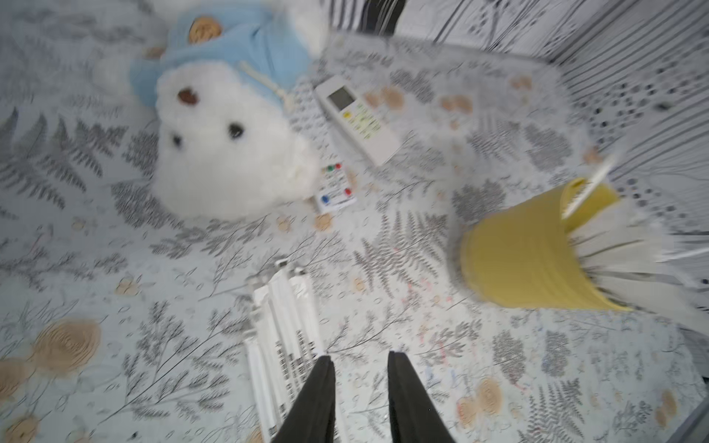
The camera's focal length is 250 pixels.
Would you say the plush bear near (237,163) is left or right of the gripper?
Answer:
left
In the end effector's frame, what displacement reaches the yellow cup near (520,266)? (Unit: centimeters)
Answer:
right 15.2 cm, down 5.2 cm, forward 13.0 cm
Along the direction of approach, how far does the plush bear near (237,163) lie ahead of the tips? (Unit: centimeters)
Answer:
approximately 13.3 cm
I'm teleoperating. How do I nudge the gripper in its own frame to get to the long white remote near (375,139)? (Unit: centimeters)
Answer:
right 2.2 cm, up 3.0 cm, forward 28.6 cm
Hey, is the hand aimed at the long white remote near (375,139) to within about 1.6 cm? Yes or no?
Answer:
no
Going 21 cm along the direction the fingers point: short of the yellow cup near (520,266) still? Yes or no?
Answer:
no
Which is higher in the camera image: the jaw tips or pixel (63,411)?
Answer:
the jaw tips
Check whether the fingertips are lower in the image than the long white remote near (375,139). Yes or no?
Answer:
yes
